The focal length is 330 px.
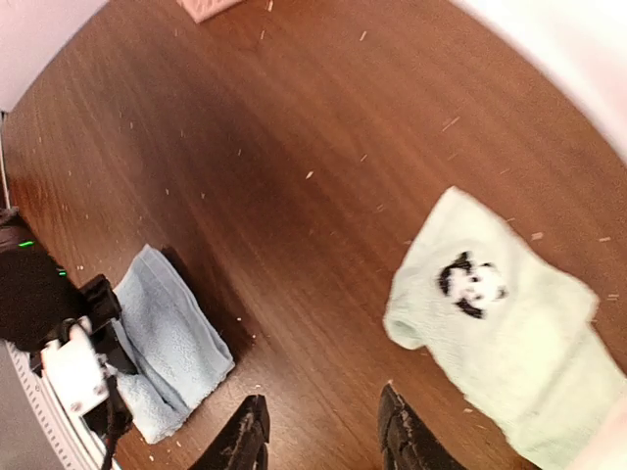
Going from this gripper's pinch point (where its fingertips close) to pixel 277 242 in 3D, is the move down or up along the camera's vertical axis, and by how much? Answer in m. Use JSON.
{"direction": "up", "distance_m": 0.046}

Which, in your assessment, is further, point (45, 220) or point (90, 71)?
point (90, 71)

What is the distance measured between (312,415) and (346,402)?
0.034 meters

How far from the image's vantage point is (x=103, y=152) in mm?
363

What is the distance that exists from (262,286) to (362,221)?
10.8cm

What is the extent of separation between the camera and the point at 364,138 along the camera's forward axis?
11.96 inches

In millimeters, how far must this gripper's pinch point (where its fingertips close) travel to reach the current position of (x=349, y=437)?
217

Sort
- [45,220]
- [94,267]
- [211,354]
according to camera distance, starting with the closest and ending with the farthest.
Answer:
[211,354], [94,267], [45,220]

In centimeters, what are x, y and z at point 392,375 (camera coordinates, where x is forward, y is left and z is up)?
(26.7, -6.4, -12.4)

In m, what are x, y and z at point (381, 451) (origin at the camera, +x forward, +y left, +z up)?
(0.256, -0.058, -0.201)

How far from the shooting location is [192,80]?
0.353 meters

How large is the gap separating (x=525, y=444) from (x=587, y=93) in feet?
1.245

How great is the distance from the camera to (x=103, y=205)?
0.349 metres

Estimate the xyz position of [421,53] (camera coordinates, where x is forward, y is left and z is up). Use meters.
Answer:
(0.308, -0.110, 0.192)

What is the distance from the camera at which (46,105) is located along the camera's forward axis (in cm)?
41.7

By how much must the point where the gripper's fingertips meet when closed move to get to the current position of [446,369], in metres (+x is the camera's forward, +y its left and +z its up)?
(0.141, -0.099, -0.053)

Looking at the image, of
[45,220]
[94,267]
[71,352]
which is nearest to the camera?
[71,352]

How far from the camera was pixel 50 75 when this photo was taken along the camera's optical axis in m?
0.432

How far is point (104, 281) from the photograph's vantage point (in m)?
0.254

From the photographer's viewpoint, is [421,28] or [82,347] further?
[421,28]

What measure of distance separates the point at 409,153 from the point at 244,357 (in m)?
0.245

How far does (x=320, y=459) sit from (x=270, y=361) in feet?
0.357

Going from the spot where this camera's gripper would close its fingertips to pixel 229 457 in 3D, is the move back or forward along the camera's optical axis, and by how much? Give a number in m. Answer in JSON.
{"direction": "back", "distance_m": 0.033}

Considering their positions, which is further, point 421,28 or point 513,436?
point 421,28

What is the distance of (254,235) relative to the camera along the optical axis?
30.7 cm

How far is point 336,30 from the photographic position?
330 millimetres

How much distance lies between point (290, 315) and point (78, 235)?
29.7 centimetres
